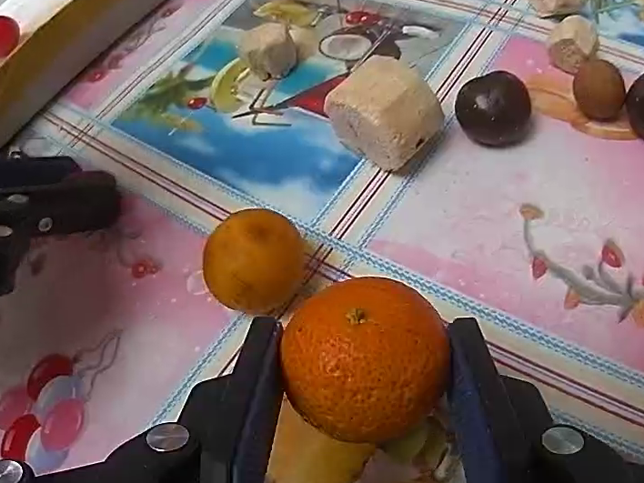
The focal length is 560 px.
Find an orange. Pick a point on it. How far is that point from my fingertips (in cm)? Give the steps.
Where the fingertips would meet: at (362, 342), depth ≈ 12.9 cm
Orange: at (367, 357), depth ≈ 10.1 cm
Forward = object depth - fingertip depth = 10.1 - 12.9 = -2.8 cm
Right of the fingertips ≈ 0.1 cm
Down from the fingertips ≈ -0.5 cm
Distance = sqrt(forward^2 + right^2 + down^2) = sqrt((-2.8)^2 + 0.1^2 + (-0.5)^2) = 2.8 cm
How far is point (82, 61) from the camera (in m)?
0.274
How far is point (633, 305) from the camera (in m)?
0.156
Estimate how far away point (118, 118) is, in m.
0.250
